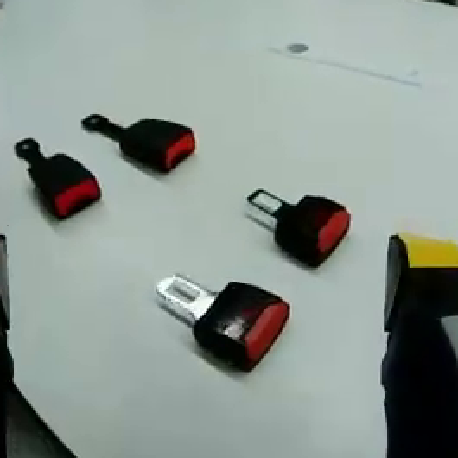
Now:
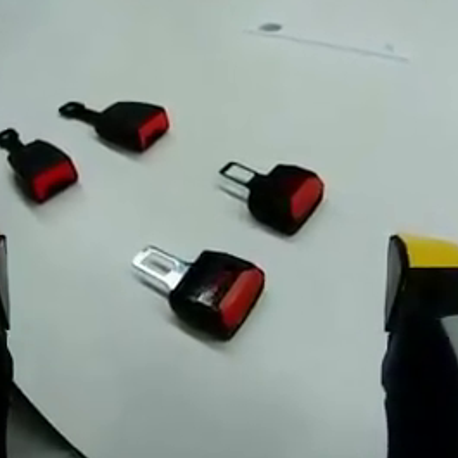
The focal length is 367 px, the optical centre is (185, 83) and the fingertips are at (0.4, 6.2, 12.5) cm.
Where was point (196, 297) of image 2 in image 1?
[222, 329]
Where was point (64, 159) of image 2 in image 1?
[88, 176]
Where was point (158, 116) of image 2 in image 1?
[185, 137]
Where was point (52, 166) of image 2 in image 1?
[75, 183]
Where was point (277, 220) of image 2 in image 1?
[303, 252]
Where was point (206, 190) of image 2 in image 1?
[233, 218]
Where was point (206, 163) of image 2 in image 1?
[233, 189]
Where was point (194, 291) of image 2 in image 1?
[220, 323]
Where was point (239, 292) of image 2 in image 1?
[264, 326]
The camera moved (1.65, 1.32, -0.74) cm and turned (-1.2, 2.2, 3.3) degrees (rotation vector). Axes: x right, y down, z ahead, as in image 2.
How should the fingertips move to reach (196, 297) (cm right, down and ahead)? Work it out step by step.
Same point in image 1: (222, 329)
Lens distortion: too large to triangulate
Depth by eye ≈ 19.2 cm
Right of the camera ≈ 0.7 cm
Down from the camera ≈ 12.7 cm
Offset = (right, down, depth) - fingertips = (0.7, 12.7, 19.2) - (0.4, 6.2, 12.5) = (0.3, 6.5, 6.7) cm
Between the fingers? no
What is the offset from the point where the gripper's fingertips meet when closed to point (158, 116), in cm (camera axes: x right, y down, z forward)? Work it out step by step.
Same point in image 1: (185, 137)
Lens distortion: small
Without the rotation = (185, 137) rotated by (1.2, -2.2, -3.3) degrees = (174, 130)
Disparity in x = 174 - 158 = 16 px
Pixels from centre = 174 - 185 = -11 px
Depth = (focal length * move right - pixels from centre * move ahead) / disparity = (367 * 1.65 - (-11) * (-0.74)) / 16 = (605.55 - 8.14) / 16 = 597.41 / 16 = 37.3 cm
Right of the camera = (x - centre x) * depth / focal length = (158 - 185) * 37.3 / 367 = -2.7 cm
Down from the camera = (y - centre y) * depth / focal length = (116 - 83) * 37.3 / 367 = 3.4 cm
Offset = (right, down, depth) - fingertips = (-2.7, 3.4, 37.3) - (0.4, 6.2, 12.5) = (-3.1, -2.8, 24.8) cm
Between the fingers? no
